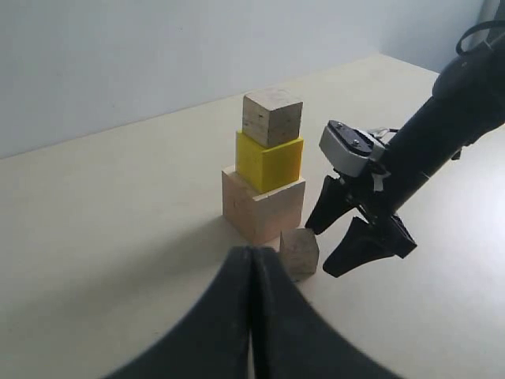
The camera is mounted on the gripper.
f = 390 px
In this image, is the small cube @ x=272, y=110 narrower than 6in? Reply YES or NO.
=> YES
